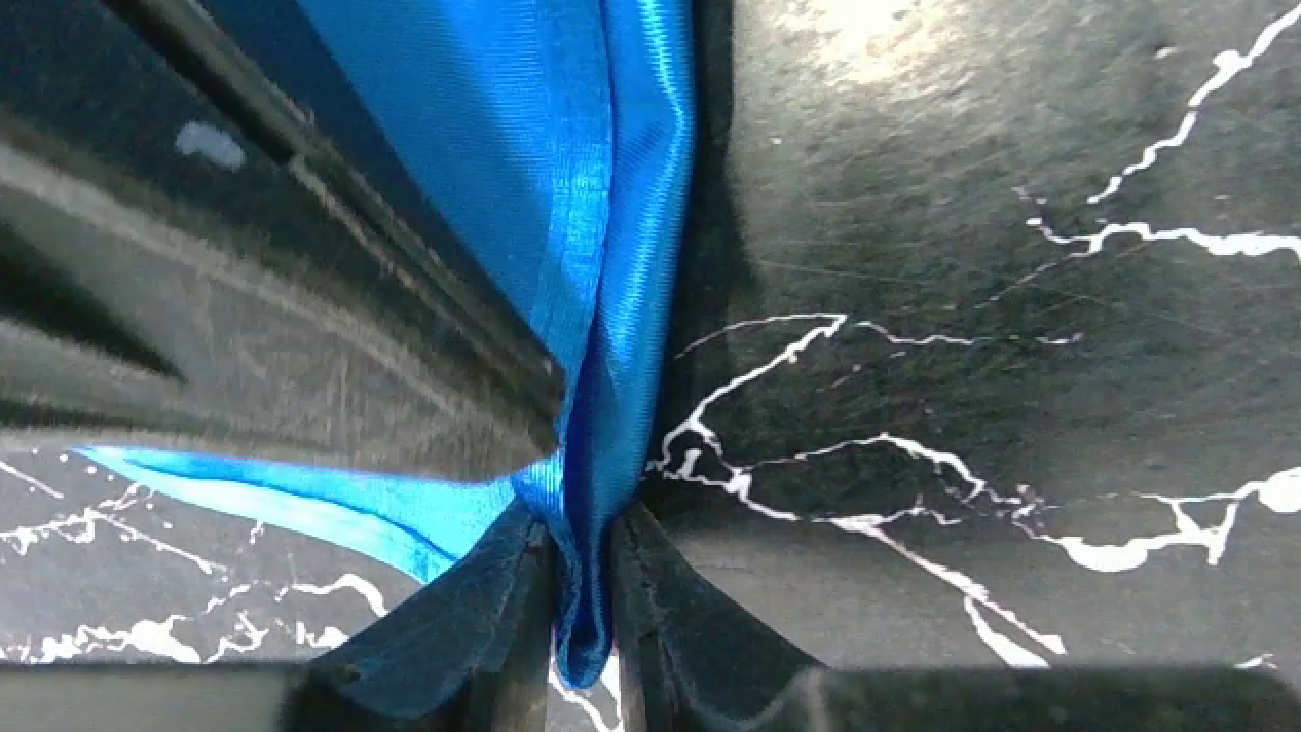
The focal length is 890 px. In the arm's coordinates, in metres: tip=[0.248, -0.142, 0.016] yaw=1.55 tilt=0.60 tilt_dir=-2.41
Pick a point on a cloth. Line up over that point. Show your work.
Cloth: pixel (498, 7)
Spot straight below the gripper: (593, 491)
Error right in the picture ≈ -0.013 m
Error up in the picture ≈ 0.077 m
Picture right, in the arm's axes = (cos(yaw), sin(yaw)) = (cos(1.55), sin(1.55)) = (0.021, 1.000)
Picture up, in the arm's axes = (-sin(yaw), cos(yaw)) = (-1.000, 0.021)
Move = error right × picture right + error up × picture up = -0.013 × (0.021, 1.000) + 0.077 × (-1.000, 0.021) = (-0.077, -0.011) m
Goal = tip + move = (0.248, -0.142) + (-0.077, -0.011) = (0.171, -0.153) m
Length of the move = √((-0.077)² + (-0.011)²) = 0.078 m
Lined up before the move (within 0.02 m)? 0.078 ≥ 0.02, so no
